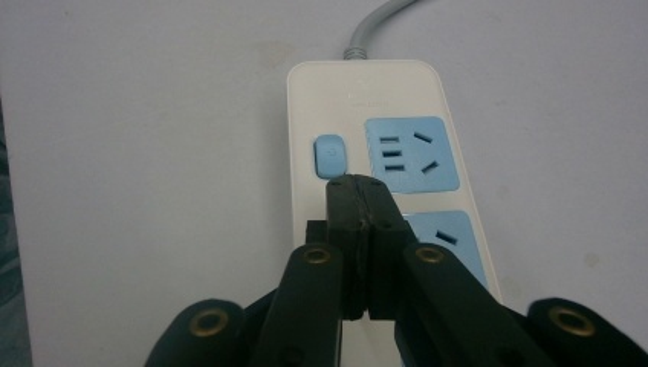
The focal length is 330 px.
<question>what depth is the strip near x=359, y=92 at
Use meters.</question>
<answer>0.143</answer>
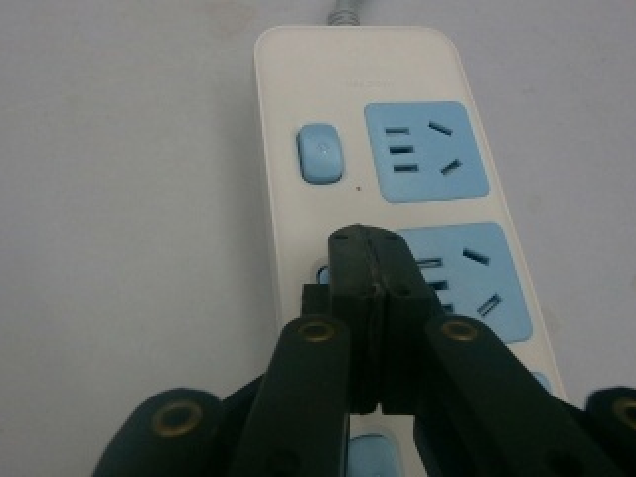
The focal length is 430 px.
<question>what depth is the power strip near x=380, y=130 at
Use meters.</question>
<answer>0.129</answer>
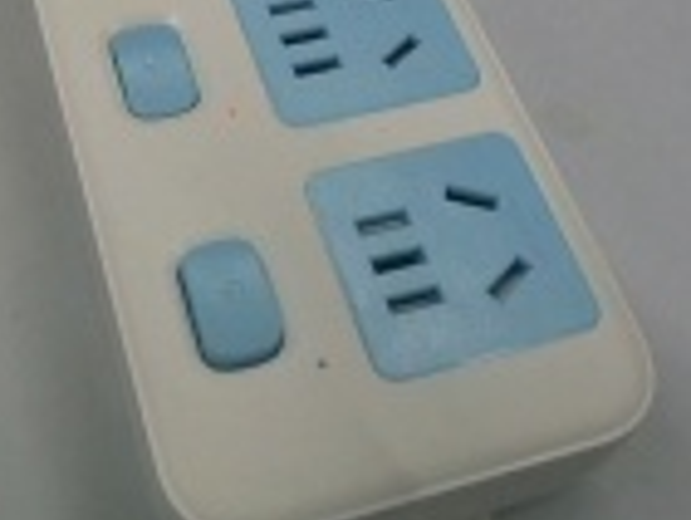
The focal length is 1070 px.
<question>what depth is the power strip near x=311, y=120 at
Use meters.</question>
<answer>0.162</answer>
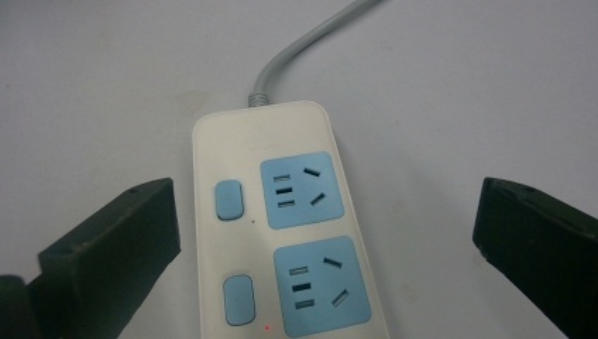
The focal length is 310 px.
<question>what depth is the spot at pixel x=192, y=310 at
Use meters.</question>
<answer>0.143</answer>
